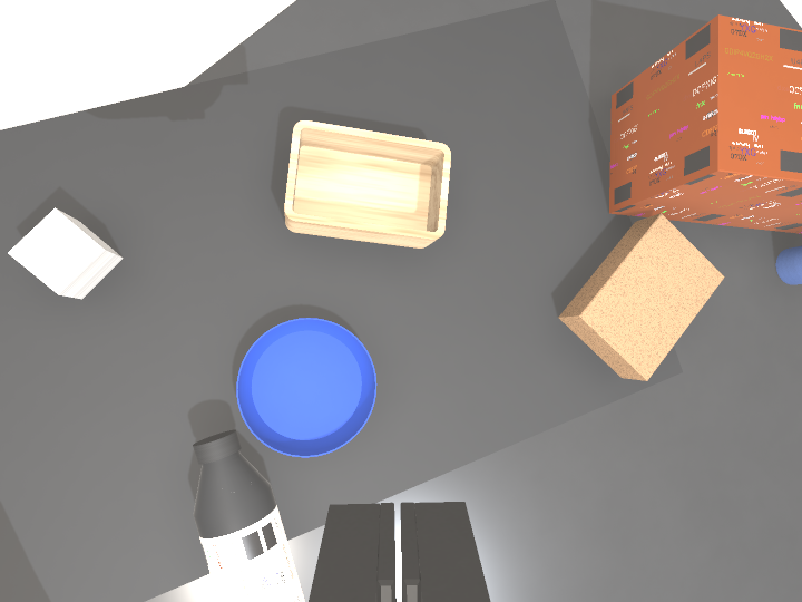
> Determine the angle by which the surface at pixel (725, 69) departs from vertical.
89 deg
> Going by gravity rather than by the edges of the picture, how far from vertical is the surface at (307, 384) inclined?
90 deg
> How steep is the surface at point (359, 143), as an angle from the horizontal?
90 deg
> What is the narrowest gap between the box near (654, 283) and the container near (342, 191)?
12.8 centimeters
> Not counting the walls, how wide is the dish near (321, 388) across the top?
10.0 centimeters
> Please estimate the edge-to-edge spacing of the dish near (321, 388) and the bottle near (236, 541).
0.8 centimeters
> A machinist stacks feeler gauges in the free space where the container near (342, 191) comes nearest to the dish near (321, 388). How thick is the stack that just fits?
6.6 centimeters
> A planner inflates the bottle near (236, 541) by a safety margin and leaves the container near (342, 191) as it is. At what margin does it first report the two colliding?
15.2 centimeters
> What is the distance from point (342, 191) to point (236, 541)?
26.2 centimeters
